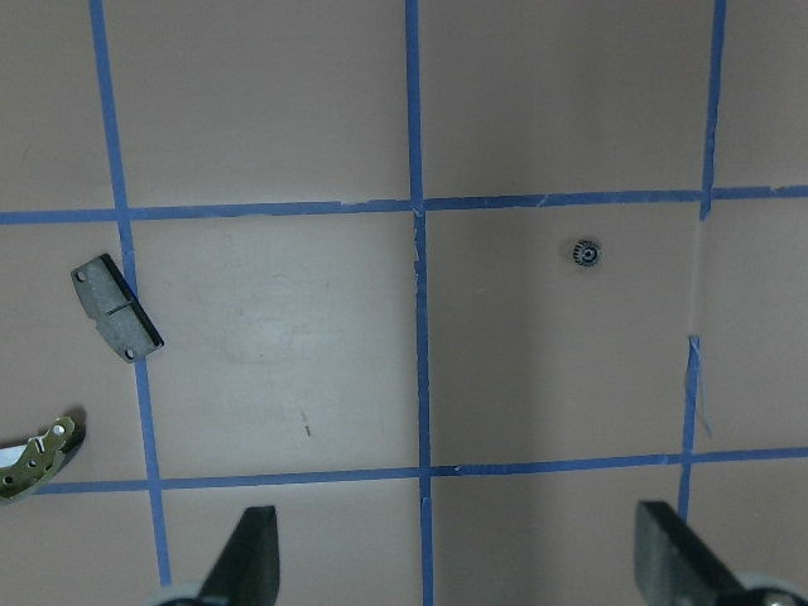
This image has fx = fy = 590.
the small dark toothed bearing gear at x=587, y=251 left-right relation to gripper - Right
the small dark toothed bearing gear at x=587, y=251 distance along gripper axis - 34.4 cm
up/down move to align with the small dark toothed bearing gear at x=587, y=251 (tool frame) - 6.4 cm up
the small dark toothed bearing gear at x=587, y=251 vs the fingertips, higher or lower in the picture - Higher
